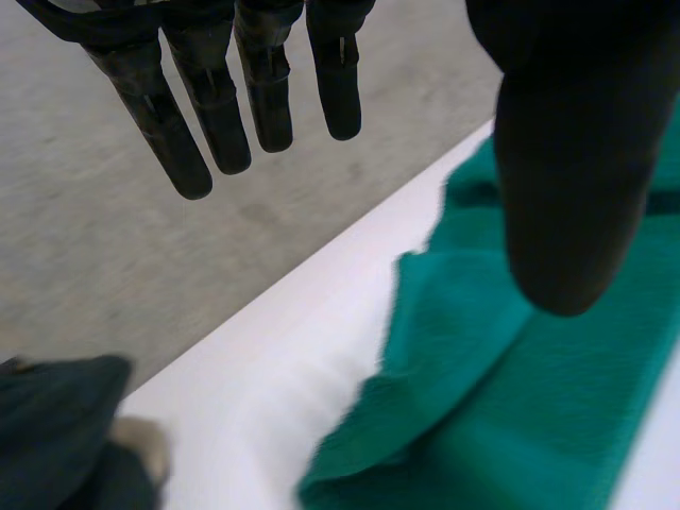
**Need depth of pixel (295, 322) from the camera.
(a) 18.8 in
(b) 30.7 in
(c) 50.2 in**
a

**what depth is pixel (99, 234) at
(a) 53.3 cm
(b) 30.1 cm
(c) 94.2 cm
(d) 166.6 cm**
a

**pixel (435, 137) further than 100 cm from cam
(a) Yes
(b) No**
b

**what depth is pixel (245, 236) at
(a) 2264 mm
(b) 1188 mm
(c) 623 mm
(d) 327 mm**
c

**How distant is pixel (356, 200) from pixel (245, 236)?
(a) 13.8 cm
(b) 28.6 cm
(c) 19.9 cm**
c

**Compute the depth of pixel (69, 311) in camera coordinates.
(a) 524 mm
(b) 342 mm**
a

